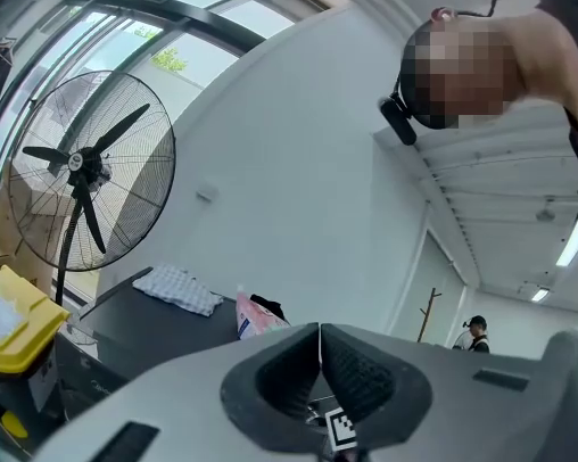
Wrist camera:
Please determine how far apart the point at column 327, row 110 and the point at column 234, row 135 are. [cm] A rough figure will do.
86 cm.
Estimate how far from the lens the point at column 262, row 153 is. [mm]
1200 mm.
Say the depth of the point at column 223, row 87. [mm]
1070 mm.
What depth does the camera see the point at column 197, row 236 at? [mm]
1083 mm.
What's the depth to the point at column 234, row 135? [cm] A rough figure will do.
113 cm.
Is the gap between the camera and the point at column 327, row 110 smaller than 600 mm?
No.
